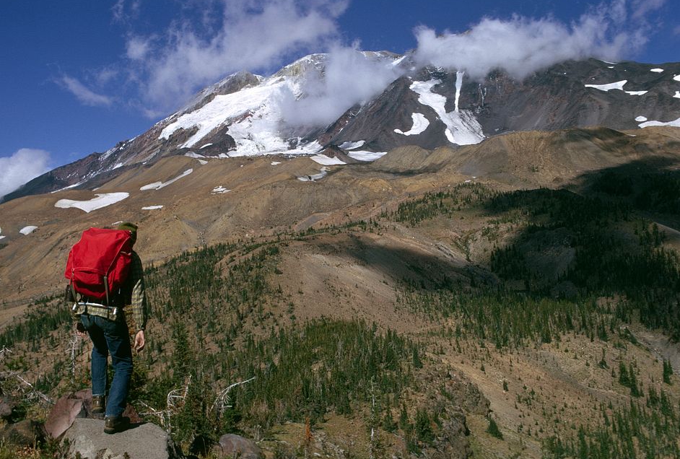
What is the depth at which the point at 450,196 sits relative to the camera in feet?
205

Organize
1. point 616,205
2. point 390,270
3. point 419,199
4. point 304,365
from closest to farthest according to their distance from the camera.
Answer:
point 304,365 < point 390,270 < point 616,205 < point 419,199

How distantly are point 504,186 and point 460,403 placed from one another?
2380 inches

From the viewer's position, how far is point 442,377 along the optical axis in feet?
54.5

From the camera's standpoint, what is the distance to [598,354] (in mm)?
24436

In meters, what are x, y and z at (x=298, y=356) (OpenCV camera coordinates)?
(-1.47, 4.50, 17.89)

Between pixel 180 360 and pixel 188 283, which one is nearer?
pixel 180 360

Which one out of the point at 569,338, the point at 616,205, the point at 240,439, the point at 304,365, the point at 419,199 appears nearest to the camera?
the point at 240,439

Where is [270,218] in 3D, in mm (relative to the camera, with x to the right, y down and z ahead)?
(-9925, -1580, 71975)

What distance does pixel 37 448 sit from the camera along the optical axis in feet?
19.2

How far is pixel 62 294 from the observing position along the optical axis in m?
46.0

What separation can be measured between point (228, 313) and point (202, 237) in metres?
41.1

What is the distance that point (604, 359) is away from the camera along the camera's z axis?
78.7 feet

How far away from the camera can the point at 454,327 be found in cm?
2873

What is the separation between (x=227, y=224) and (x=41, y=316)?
3627cm

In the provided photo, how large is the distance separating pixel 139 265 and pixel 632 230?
45836mm

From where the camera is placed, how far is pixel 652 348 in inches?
1073

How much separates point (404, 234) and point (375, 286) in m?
15.8

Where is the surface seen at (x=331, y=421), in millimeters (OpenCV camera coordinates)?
(-216, 4970, 13015)

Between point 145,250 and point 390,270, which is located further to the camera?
point 145,250

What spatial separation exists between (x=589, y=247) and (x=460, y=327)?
2062 centimetres

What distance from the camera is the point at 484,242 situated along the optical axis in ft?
168

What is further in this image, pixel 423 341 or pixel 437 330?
pixel 437 330
